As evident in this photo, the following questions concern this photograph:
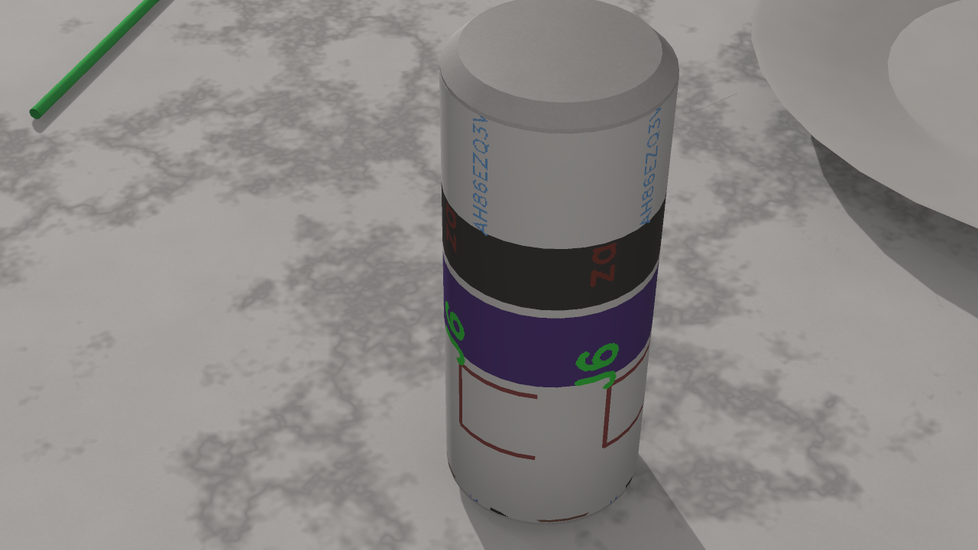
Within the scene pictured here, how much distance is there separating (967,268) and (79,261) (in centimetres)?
29.1

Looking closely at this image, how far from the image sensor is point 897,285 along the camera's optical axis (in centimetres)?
45.7

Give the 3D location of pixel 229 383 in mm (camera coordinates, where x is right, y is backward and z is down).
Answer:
(-77, -420, 32)

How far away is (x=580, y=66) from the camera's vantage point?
305mm

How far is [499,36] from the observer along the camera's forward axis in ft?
1.031

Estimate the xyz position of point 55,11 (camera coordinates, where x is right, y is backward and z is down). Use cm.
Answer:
(-18.0, -58.8, -11.0)

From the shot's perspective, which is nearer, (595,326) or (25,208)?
(595,326)

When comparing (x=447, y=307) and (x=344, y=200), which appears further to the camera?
(x=344, y=200)

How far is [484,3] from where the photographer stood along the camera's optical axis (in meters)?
0.595

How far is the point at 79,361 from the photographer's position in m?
0.427

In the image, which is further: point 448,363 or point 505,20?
point 448,363

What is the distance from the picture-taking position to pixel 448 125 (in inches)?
12.29

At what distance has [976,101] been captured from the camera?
532 mm

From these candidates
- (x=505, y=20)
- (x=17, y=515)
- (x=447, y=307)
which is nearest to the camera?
(x=505, y=20)

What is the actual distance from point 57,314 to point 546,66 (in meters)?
0.210

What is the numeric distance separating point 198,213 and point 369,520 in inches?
5.92

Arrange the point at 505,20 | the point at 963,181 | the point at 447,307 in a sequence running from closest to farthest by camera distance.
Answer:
the point at 505,20 → the point at 447,307 → the point at 963,181

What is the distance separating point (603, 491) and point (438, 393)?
6.7 centimetres

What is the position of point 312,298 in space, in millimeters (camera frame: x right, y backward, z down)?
(-56, -450, 7)

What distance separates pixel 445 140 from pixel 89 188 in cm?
21.9

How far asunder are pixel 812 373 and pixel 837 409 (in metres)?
0.016

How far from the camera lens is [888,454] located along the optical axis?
400mm

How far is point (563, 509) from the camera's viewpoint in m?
0.371
